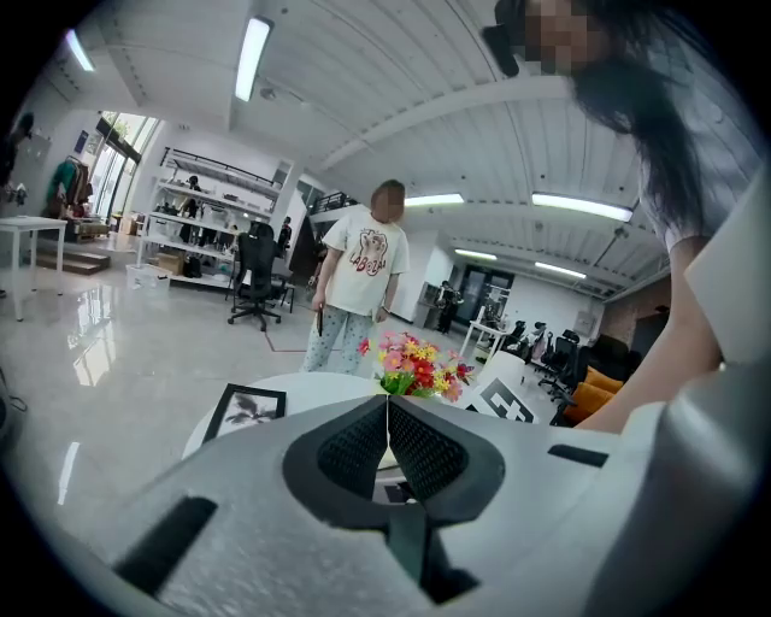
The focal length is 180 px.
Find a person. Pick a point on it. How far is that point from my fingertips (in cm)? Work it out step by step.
Where the fingertips would meet: at (398, 390), depth ≈ 11.0 cm
Person: at (358, 282), depth ≈ 102.1 cm
Ahead = object depth - fingertip depth = 102.1 - 11.0 = 91.1 cm
Right of the fingertips ≈ -16.7 cm
Down from the fingertips ≈ -19.2 cm
Total distance = √(ahead² + right² + down²) = √(91.1² + (-16.7)² + (-19.2)²) = 94.6 cm
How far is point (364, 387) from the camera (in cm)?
43.3
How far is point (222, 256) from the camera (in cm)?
218.0
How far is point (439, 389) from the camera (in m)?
0.248
